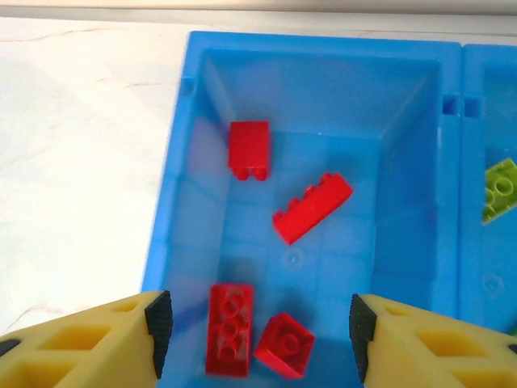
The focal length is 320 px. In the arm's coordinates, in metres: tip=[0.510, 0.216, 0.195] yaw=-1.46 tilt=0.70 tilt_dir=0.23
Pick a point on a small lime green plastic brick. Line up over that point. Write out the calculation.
Small lime green plastic brick: at (502, 175)
Spot straight below the gripper: (279, 281)
Offset right in the picture ≈ 0.169 m
Offset up in the picture ≈ 0.080 m
Picture right, in the arm's axes = (cos(yaw), sin(yaw)) = (cos(-1.46), sin(-1.46)) = (0.111, -0.994)
Picture up, in the arm's axes = (-sin(yaw), cos(yaw)) = (0.994, 0.111)
Move = offset right · picture right + offset up · picture up = 0.169 · (0.111, -0.994) + 0.080 · (0.994, 0.111) = (0.098, -0.159) m
New position = tip + move = (0.510, 0.216) + (0.098, -0.159) = (0.608, 0.057) m
Distance to move = √(0.098² + (-0.159)²) = 0.187 m
Lined up before moving (within 0.02 m)? 0.187 ≥ 0.02, so no
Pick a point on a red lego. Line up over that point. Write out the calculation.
Red lego: at (321, 200)
Spot straight below the gripper: (279, 281)
Offset right in the picture ≈ 0.033 m
Offset up in the picture ≈ 0.061 m
Picture right, in the arm's axes = (cos(yaw), sin(yaw)) = (cos(-1.46), sin(-1.46)) = (0.111, -0.994)
Picture up, in the arm's axes = (-sin(yaw), cos(yaw)) = (0.994, 0.111)
Move = offset right · picture right + offset up · picture up = 0.033 · (0.111, -0.994) + 0.061 · (0.994, 0.111) = (0.064, -0.026) m
New position = tip + move = (0.510, 0.216) + (0.064, -0.026) = (0.574, 0.190) m
Distance to move = √(0.064² + (-0.026)²) = 0.069 m
Lined up before moving (within 0.02 m)? 0.069 ≥ 0.02, so no
